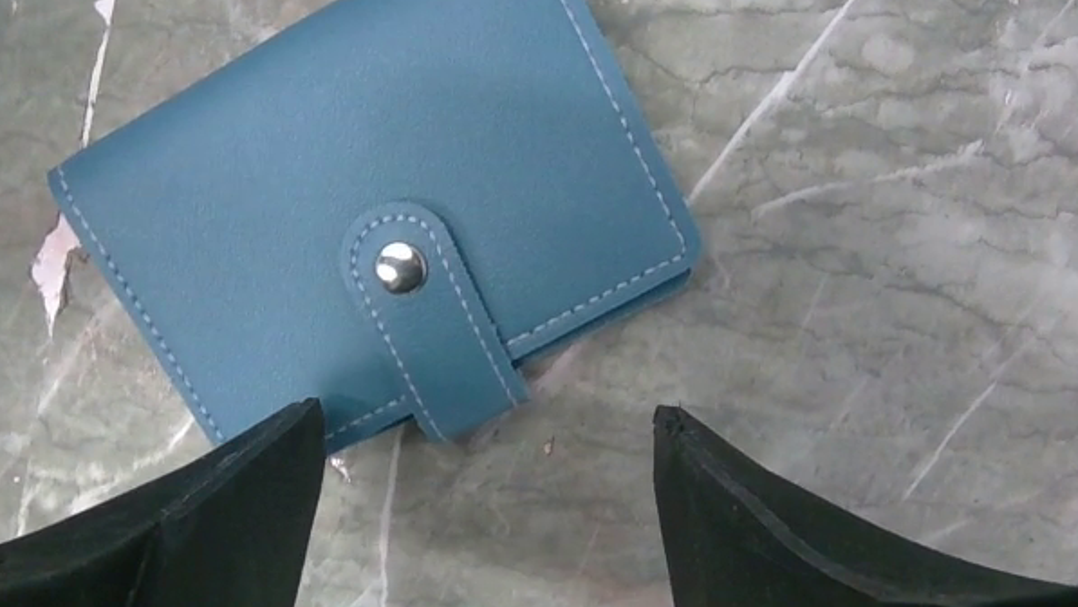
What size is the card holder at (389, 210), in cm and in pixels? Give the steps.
Actual size ≈ 10.4 cm
Edge pixels: (155, 354), (628, 90)
Size in the image = √((628 - 155)² + (354 - 90)²) = 542 px
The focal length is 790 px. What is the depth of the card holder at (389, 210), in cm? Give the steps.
Depth = focal length × actual size / size in the image = 790 × 10.4 / 542 = 15.2 cm
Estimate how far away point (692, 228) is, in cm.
14.7
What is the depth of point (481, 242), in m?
0.147
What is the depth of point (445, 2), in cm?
14.1
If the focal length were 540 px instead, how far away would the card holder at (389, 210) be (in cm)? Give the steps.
Depth = focal length × actual size / size in the image = 540 × 10.4 / 542 = 10.4 cm
